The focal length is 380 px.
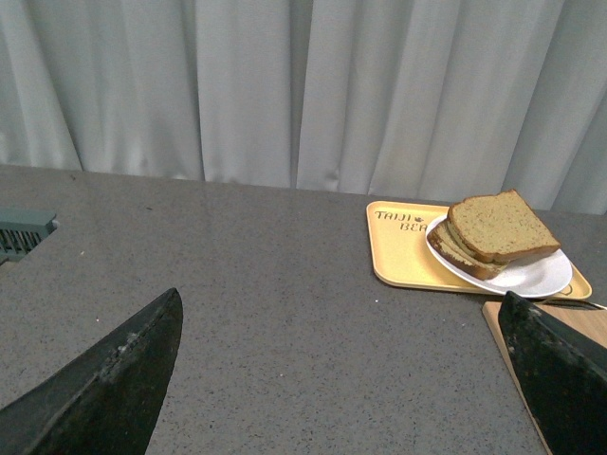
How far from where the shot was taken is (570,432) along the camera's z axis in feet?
0.249

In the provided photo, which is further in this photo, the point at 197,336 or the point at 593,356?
the point at 197,336

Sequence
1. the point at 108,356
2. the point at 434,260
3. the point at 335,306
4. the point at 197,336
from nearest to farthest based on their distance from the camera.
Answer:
the point at 108,356
the point at 197,336
the point at 335,306
the point at 434,260

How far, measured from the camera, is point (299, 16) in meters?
0.601

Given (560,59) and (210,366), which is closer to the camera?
(210,366)

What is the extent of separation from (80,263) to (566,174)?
33.93 inches

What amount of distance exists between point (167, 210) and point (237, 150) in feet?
0.570

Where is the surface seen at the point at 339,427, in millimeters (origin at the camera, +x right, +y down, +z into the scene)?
(33, 180, 349)

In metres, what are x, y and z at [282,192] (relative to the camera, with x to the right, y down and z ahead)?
(-0.042, -0.080, 0.756)

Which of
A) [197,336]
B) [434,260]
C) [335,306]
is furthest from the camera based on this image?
[434,260]

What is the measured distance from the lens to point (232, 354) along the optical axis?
0.416 meters

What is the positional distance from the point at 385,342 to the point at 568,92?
1.784 feet

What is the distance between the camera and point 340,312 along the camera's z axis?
1.569ft

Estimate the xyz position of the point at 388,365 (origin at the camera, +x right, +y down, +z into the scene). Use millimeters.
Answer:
(93, 144, 411)

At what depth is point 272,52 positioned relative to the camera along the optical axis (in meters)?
0.619

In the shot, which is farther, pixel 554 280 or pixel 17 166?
pixel 17 166

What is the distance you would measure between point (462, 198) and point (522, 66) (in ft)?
0.812

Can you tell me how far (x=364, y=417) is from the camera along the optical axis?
357mm

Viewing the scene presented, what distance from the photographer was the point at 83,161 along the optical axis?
0.771 metres

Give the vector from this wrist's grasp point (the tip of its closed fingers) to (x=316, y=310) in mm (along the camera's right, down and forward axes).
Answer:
(8, 77, 378)

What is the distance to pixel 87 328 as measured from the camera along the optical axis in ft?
1.437

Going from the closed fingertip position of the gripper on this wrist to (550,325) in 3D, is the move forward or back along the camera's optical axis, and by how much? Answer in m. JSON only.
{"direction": "back", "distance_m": 0.020}

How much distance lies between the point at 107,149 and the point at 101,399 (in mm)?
790

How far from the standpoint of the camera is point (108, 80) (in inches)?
26.60

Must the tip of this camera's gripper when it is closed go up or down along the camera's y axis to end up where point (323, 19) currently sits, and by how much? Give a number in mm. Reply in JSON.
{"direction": "up", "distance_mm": 352}

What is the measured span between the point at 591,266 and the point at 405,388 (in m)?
0.423

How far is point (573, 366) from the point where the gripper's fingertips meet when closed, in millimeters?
53
